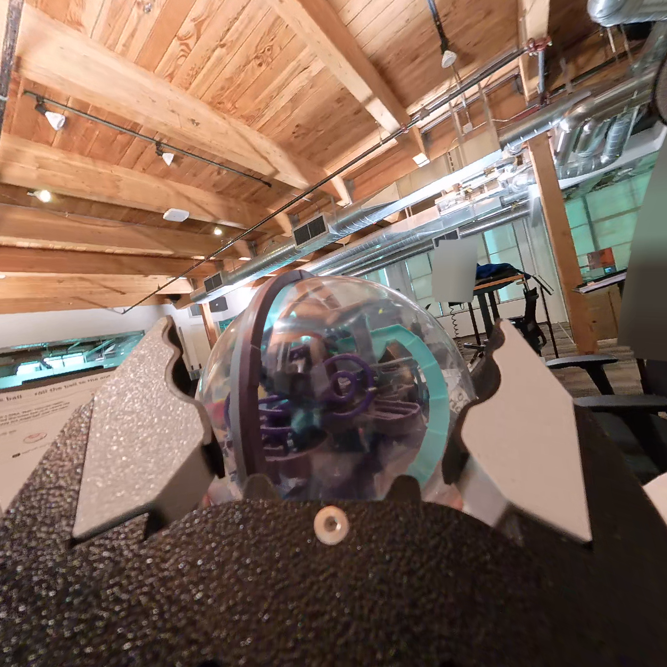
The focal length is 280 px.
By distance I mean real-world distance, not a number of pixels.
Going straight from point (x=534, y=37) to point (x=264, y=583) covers 3.66 meters.
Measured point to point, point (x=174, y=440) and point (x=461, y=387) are 0.13 meters apart.
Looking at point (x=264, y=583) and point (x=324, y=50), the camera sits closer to point (x=264, y=583).
